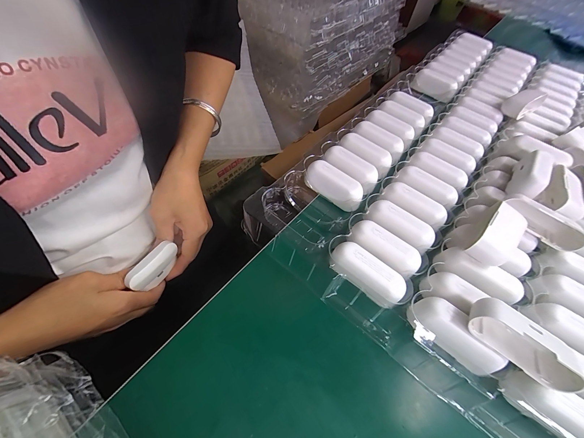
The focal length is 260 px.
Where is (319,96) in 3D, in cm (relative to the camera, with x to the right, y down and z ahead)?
(9.1, -40.3, 84.5)

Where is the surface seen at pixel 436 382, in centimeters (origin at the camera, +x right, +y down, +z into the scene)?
(10.1, 11.5, 18.0)

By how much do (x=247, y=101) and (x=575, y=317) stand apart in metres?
0.68

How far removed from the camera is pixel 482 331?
175 millimetres

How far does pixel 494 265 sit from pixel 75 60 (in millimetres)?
332

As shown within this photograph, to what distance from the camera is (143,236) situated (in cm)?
31.0

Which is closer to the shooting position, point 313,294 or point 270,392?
point 270,392

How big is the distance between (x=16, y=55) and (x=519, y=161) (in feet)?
1.40

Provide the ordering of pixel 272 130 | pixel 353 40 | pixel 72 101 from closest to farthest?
pixel 72 101
pixel 272 130
pixel 353 40

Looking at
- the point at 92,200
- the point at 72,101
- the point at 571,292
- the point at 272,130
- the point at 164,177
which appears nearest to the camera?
the point at 72,101

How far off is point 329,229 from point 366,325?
0.295 ft

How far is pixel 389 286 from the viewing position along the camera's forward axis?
195 mm

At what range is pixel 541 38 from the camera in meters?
0.65

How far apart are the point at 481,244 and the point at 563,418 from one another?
11.4cm

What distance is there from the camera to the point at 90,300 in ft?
0.78

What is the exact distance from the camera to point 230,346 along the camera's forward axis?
0.616ft

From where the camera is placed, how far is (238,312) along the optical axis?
20.0 centimetres

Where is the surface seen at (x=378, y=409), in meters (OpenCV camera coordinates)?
(0.059, 0.130, 0.174)

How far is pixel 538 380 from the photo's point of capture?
166 millimetres

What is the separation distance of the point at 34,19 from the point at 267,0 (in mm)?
760

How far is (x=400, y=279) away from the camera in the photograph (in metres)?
0.20

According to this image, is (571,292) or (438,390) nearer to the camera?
(438,390)

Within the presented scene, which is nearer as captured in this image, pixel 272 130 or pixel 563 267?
pixel 563 267
